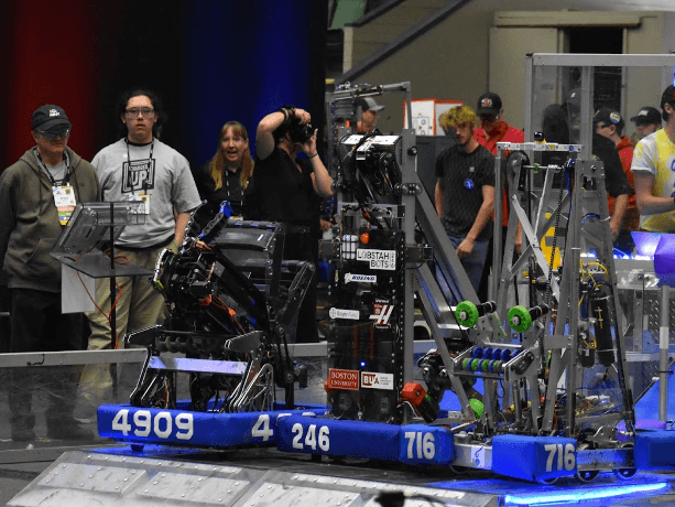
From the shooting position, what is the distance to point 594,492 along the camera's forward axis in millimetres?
7055

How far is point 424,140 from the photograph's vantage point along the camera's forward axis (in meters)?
14.9

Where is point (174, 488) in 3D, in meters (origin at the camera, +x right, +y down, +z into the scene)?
(-0.74, 1.07, 7.34)

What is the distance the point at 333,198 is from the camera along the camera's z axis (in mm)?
13727

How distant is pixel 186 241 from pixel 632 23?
34.9 feet

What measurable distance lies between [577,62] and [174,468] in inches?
189

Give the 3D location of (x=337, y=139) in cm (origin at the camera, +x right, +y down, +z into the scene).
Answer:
(0, -56, 791)

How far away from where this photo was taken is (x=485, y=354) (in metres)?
7.39

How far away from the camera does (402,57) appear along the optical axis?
62.0 feet

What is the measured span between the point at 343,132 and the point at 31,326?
297 centimetres

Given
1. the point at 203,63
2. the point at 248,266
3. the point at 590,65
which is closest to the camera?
the point at 248,266

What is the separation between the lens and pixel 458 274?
797 centimetres

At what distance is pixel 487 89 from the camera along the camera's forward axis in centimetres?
1908

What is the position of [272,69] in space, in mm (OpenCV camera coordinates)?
(-548, -1548, 13643)

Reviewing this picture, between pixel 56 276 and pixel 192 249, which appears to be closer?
pixel 192 249

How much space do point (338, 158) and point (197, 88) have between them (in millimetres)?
5640

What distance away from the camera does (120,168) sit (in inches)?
410

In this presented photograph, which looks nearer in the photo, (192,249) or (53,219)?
(192,249)

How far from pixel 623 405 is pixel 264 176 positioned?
11.6ft

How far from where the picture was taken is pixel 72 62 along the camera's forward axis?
1260cm

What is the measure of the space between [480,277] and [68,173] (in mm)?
3353

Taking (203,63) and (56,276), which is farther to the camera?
(203,63)

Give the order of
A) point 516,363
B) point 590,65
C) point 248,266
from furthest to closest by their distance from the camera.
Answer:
point 590,65
point 248,266
point 516,363
